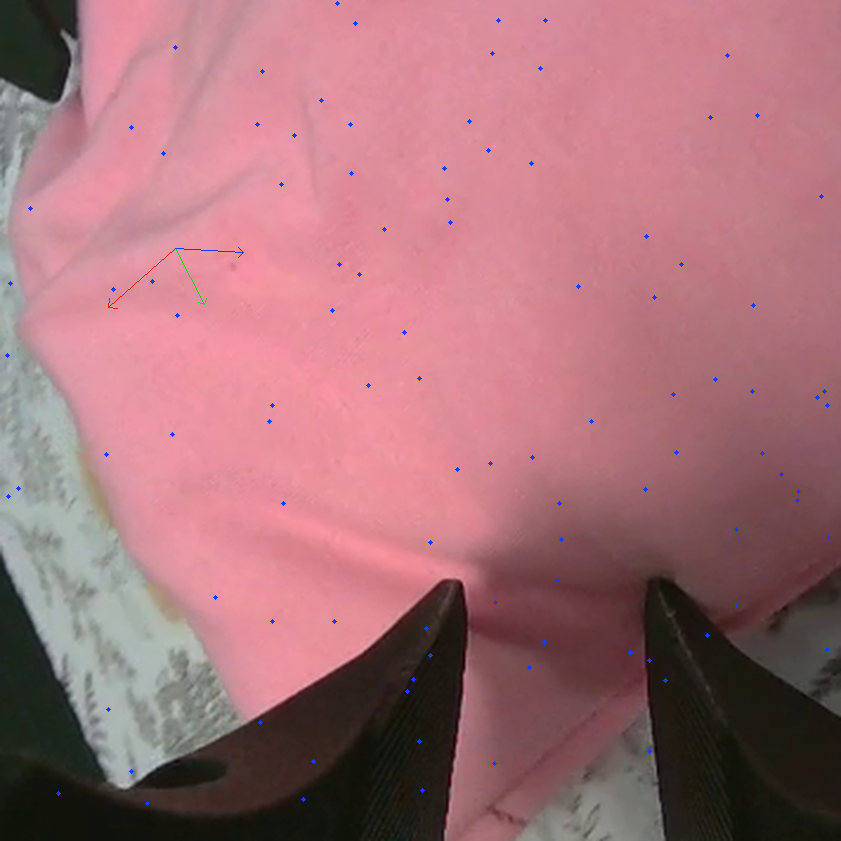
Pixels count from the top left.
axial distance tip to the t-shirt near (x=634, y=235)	3 cm
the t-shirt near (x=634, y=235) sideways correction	1 cm to the right
